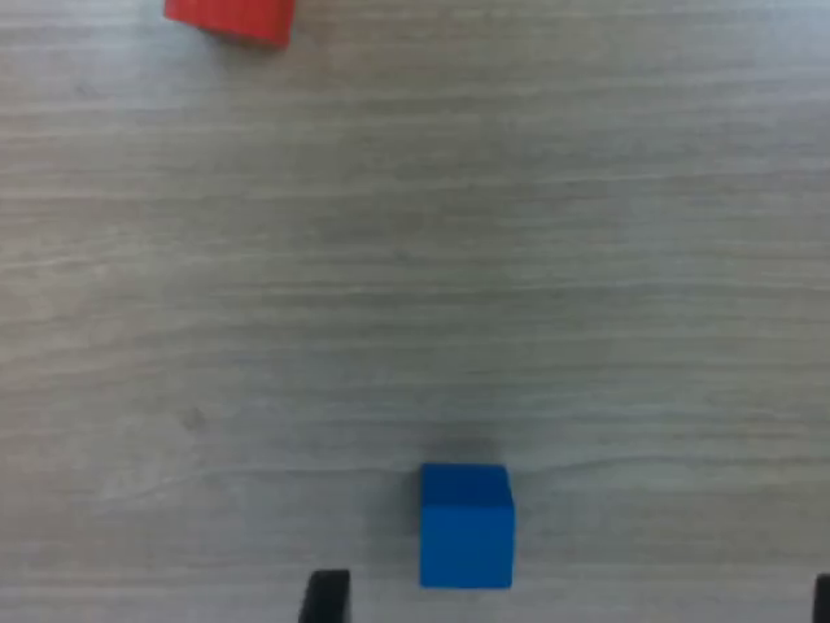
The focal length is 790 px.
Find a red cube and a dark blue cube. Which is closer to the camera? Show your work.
Red cube: pixel (263, 20), depth ≈ 18.2 cm
Dark blue cube: pixel (468, 512), depth ≈ 21.2 cm
Compare the depths: 18.2 < 21.2
Answer: red cube
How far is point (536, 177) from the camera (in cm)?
21.7
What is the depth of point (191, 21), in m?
0.183
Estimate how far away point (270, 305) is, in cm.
22.6
